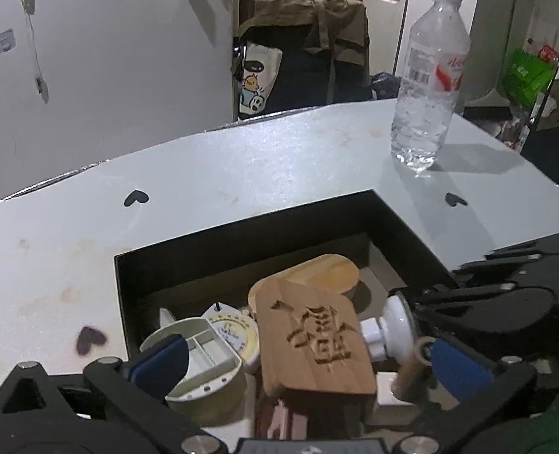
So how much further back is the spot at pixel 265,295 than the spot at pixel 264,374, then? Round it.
3 centimetres
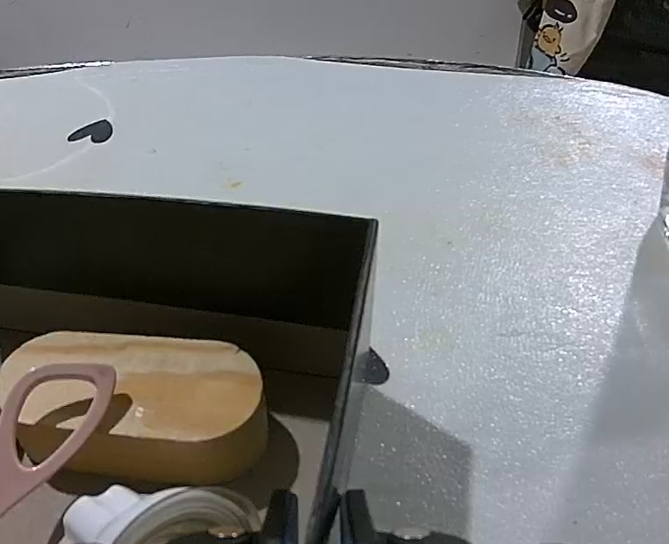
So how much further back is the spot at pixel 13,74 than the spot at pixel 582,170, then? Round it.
10 centimetres
